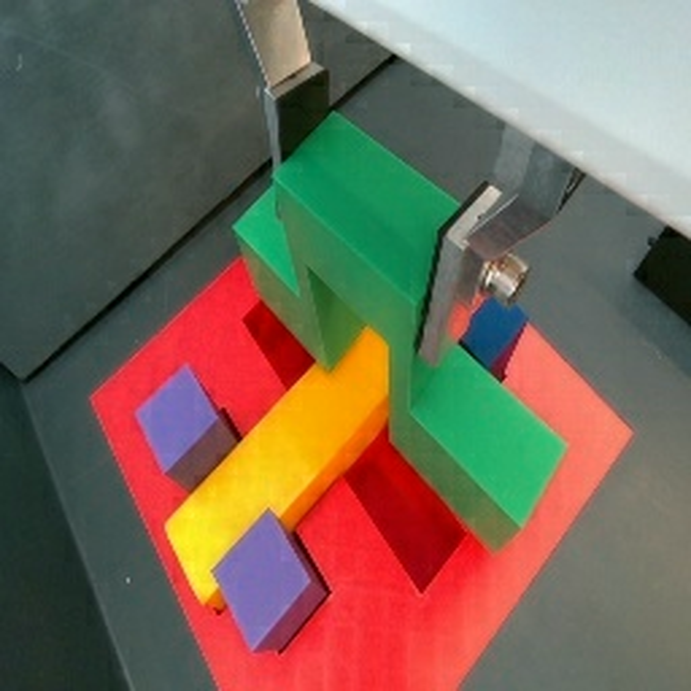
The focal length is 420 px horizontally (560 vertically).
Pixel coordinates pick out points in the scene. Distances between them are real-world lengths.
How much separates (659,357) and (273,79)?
12.05 inches

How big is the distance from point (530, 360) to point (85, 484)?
313 millimetres

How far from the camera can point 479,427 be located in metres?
0.17

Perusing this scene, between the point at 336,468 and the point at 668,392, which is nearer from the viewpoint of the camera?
the point at 336,468

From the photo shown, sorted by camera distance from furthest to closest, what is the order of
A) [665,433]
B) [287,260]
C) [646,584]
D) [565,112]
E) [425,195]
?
[665,433] → [646,584] → [287,260] → [425,195] → [565,112]

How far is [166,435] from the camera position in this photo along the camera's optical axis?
0.20 metres

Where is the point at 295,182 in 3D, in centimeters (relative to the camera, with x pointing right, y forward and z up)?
(-1.4, 14.6, 4.3)

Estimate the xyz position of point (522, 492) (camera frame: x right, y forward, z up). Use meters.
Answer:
(0.069, 0.157, -0.040)

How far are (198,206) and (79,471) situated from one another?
0.612 ft

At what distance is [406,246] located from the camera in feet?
0.43

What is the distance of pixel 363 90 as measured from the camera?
424mm

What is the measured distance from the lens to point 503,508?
156 millimetres

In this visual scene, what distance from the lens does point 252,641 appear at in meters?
0.16

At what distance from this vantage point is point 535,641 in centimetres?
24.7

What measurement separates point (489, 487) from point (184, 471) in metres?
0.14

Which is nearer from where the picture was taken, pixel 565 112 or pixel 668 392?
pixel 565 112

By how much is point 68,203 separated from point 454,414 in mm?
323

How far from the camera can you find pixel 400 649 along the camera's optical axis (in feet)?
0.67

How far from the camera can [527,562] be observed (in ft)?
0.70

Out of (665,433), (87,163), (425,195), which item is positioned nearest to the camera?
(425,195)

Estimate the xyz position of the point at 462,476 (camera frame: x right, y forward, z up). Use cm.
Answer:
(5.0, 16.8, -3.8)

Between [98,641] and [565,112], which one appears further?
[98,641]

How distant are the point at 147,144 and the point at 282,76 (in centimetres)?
25.4
